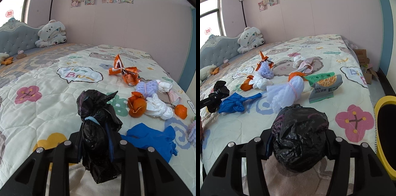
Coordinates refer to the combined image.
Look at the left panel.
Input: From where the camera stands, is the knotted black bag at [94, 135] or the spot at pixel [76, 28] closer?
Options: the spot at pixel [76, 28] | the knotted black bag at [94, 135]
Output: the knotted black bag at [94, 135]
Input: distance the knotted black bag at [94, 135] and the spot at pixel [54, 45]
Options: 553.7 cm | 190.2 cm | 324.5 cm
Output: 190.2 cm
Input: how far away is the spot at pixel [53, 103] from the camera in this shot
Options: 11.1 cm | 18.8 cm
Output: 18.8 cm
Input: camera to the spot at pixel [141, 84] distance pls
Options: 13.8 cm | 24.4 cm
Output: 24.4 cm
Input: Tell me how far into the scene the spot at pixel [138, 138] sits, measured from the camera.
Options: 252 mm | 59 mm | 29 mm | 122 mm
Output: 122 mm
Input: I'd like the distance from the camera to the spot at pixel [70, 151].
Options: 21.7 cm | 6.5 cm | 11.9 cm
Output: 6.5 cm
